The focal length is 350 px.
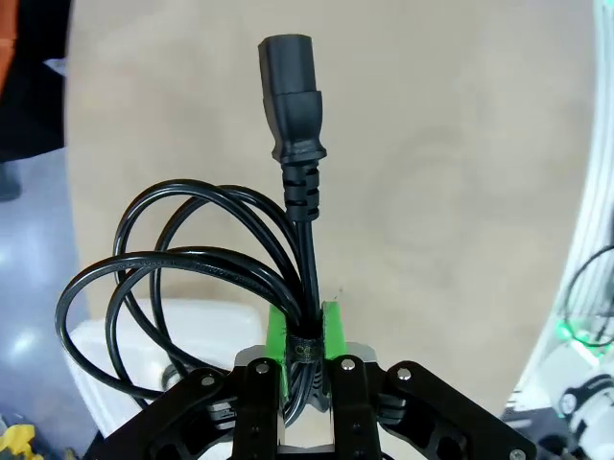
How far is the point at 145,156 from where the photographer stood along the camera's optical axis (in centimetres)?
32.9

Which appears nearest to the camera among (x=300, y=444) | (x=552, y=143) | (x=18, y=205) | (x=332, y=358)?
(x=332, y=358)

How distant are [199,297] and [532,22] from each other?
1.569 ft

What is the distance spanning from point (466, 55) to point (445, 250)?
20.0cm

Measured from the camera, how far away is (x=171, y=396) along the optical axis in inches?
3.52

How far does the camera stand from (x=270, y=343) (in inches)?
4.61

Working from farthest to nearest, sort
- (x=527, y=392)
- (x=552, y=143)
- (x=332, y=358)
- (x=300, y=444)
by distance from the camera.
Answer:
(x=527, y=392) > (x=300, y=444) > (x=552, y=143) > (x=332, y=358)

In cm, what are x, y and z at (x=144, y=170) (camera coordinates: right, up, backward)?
(-17.0, 6.9, -33.5)

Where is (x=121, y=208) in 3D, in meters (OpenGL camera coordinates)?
(-0.207, 0.031, -0.351)

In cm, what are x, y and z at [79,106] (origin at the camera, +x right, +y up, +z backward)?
(-25.5, 14.5, -31.3)

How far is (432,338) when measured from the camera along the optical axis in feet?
1.24

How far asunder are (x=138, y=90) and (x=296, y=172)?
0.947 ft

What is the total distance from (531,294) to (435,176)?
0.643ft

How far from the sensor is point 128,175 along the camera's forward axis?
337 mm

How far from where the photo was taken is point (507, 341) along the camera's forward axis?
376mm

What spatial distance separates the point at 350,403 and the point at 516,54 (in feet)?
1.16

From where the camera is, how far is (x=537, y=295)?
0.35 m

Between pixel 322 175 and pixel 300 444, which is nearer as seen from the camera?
pixel 322 175

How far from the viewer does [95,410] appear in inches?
12.44

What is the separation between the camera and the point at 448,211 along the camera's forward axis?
0.33 metres

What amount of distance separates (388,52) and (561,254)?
0.989 ft

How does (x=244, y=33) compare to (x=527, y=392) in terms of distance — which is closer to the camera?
(x=244, y=33)
